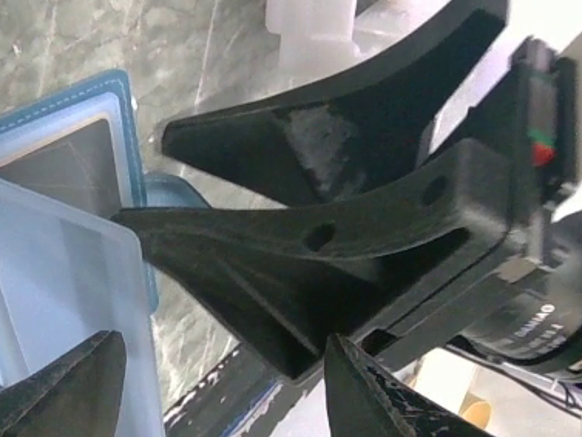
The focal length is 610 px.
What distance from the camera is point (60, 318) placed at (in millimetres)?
157

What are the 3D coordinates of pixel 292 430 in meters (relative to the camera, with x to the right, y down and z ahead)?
(0.001, 0.172, 0.481)

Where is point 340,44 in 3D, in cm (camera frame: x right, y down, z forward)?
(1.9, -6.7, 24.2)

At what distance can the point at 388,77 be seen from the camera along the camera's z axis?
7.39 inches

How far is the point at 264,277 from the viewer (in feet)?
0.600

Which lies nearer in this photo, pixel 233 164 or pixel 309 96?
pixel 309 96

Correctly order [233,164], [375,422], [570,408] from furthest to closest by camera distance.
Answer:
[570,408] > [233,164] > [375,422]

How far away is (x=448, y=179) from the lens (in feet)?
0.439

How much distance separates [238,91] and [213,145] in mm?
59

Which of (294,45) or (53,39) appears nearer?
(53,39)

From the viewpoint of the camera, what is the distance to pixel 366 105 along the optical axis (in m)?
0.196

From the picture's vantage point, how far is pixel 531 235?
13.5 cm

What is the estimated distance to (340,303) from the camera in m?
0.181

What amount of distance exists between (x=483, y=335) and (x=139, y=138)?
136mm

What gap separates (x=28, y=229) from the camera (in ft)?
0.479

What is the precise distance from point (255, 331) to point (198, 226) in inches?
1.72

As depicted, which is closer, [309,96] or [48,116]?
[48,116]

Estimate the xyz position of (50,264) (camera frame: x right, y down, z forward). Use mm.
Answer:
(-60, 11, 147)

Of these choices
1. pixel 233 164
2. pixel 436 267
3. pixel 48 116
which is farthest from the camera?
pixel 233 164

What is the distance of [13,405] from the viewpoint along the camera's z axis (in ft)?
0.295

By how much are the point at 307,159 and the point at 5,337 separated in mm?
116

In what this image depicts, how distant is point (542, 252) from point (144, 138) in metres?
0.145

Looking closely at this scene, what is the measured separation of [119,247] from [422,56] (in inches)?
4.08
